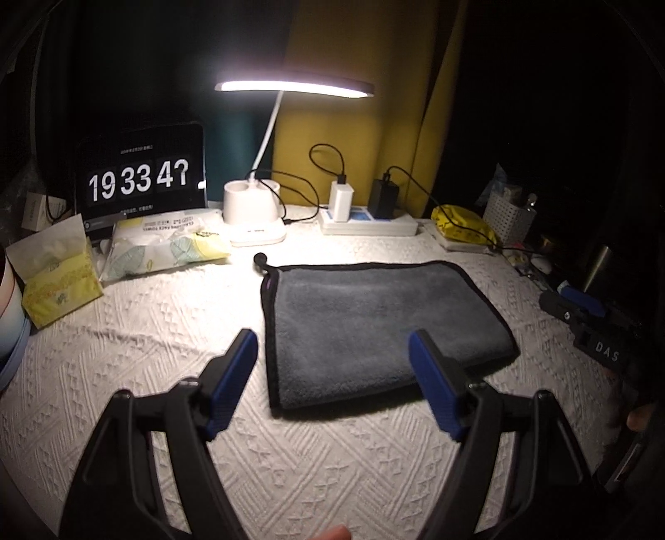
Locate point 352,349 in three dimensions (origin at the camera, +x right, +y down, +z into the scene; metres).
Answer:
(0.020, 0.074, 0.231)

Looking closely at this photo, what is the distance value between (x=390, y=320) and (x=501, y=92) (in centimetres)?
61.0

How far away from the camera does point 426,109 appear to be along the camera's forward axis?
1.269 feet

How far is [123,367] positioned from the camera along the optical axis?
0.17 metres

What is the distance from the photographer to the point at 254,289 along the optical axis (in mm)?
294

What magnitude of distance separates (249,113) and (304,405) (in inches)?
16.33

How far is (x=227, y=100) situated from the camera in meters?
0.32

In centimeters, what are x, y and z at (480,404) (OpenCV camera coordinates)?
(4.6, 4.1, 6.1)

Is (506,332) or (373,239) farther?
(373,239)

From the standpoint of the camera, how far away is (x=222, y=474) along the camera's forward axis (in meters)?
0.13

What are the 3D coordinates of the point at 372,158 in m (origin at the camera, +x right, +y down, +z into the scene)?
(0.075, -0.203, 0.428)

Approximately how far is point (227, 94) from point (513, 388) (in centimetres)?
57.4

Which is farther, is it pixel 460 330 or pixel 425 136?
pixel 425 136

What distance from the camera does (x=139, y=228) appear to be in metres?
0.28

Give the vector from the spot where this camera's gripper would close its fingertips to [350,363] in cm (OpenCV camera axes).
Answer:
(1.7, 4.7, 8.4)

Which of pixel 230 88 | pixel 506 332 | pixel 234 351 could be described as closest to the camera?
pixel 234 351

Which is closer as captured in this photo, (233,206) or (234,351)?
(234,351)

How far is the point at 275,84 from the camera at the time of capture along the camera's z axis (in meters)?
0.18

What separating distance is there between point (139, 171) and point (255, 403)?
14.99 inches

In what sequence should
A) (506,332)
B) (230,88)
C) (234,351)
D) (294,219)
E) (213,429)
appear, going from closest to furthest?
(213,429) → (234,351) → (230,88) → (506,332) → (294,219)

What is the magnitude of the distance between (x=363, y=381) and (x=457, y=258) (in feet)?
1.11

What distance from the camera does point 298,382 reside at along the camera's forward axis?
0.615ft

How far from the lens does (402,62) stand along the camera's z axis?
32.5cm

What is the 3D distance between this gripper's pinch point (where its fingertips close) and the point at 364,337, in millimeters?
126

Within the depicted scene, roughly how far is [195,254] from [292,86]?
0.743 feet

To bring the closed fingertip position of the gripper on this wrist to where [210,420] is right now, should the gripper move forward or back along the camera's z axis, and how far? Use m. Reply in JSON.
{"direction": "back", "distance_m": 0.069}

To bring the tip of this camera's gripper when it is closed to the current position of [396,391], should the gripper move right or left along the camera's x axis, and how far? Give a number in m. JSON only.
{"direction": "right", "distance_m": 0.061}
